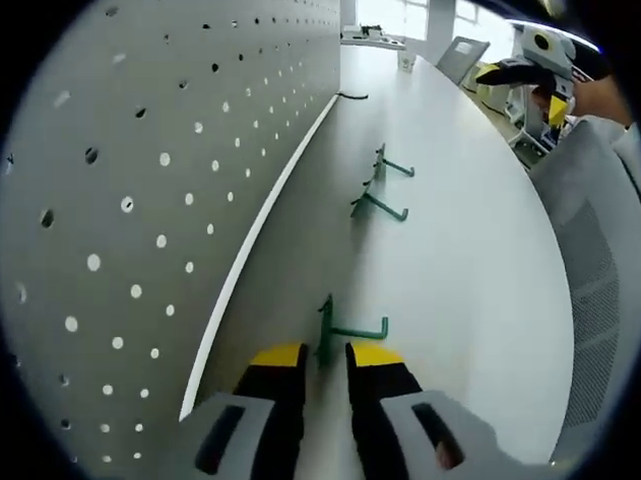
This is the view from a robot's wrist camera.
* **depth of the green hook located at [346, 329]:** 127 millimetres.
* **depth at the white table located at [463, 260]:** 148 millimetres.
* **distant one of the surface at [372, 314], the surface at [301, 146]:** The surface at [301, 146].
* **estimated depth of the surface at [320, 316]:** 133 millimetres.
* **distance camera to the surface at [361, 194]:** 191 millimetres.
